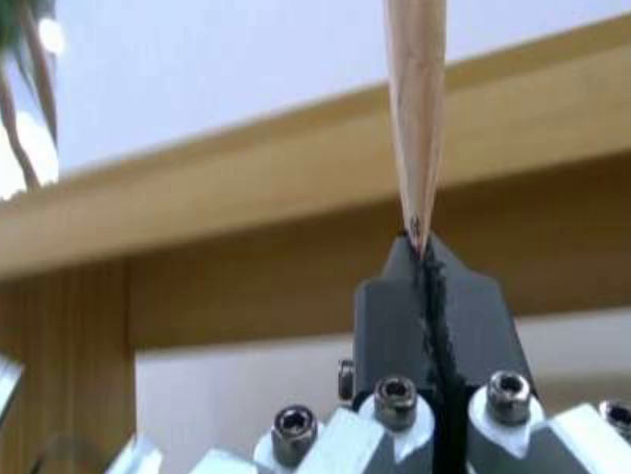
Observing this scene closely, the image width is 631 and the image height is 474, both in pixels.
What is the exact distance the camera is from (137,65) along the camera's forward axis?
1.85 m

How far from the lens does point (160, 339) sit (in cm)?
119.0

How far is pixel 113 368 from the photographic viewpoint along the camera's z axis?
4.027 ft

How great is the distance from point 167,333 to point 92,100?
3.457 feet

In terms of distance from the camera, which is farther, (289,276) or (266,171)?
(289,276)

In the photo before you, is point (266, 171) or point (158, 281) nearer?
point (266, 171)

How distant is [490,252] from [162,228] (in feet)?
1.65

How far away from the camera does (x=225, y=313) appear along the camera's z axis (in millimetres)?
1095

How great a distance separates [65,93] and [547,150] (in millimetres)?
1984

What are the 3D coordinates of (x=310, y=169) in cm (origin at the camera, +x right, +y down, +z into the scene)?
(-0.5, -6.0, 61.5)

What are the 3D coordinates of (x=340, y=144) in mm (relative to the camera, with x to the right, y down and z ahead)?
(31, -81, 596)

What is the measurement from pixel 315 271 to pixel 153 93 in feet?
3.48

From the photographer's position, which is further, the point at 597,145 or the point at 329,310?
the point at 329,310

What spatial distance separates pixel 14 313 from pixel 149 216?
18.95 inches

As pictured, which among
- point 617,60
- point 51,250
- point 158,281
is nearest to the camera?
point 617,60

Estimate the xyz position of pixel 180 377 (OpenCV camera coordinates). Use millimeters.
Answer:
(-390, 310, 1523)

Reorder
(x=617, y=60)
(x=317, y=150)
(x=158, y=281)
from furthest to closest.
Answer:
(x=158, y=281)
(x=317, y=150)
(x=617, y=60)

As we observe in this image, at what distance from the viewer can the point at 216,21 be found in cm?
167.5

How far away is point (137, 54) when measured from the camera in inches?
72.78

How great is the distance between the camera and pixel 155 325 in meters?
1.20

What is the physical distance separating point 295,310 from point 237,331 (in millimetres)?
145

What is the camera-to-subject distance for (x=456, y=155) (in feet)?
1.61

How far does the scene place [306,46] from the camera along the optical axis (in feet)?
4.93
